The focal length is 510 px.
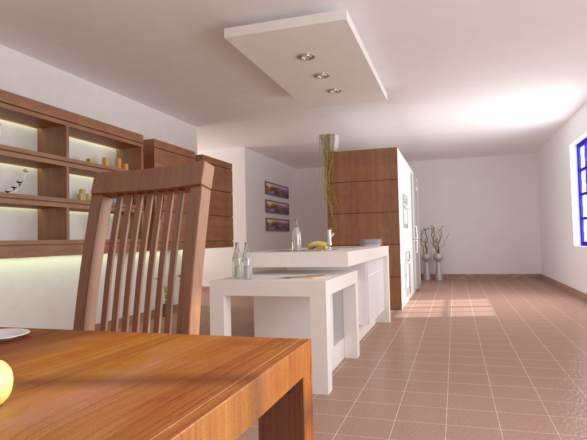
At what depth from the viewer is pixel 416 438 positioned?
7.33 ft

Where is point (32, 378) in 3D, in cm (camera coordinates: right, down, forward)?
(-29, 18, 57)

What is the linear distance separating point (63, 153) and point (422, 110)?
14.1 feet

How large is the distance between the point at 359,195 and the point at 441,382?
3.57 m

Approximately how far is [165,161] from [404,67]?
272cm

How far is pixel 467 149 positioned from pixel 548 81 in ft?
13.9

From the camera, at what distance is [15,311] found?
4106 mm

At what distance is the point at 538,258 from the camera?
396 inches

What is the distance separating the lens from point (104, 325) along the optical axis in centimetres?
114

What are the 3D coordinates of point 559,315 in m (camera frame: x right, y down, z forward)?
(2.88, 1.03, 5.51)

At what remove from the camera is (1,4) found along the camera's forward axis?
3.38 meters

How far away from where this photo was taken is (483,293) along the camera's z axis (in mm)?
7722

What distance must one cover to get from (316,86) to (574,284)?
4.93 meters

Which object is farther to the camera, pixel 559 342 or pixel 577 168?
pixel 577 168

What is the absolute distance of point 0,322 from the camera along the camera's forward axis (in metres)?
3.97

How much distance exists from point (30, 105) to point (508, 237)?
9051 mm

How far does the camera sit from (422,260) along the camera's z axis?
10.7 metres

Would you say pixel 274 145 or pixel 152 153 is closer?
pixel 152 153

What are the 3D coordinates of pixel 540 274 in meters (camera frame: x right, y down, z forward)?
(4.86, 1.08, 10.02)

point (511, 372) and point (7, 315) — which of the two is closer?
point (511, 372)

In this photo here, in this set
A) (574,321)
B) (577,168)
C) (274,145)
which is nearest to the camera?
(574,321)

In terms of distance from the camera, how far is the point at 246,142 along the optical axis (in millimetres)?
8384

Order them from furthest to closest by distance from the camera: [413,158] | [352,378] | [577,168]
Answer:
[413,158] → [577,168] → [352,378]
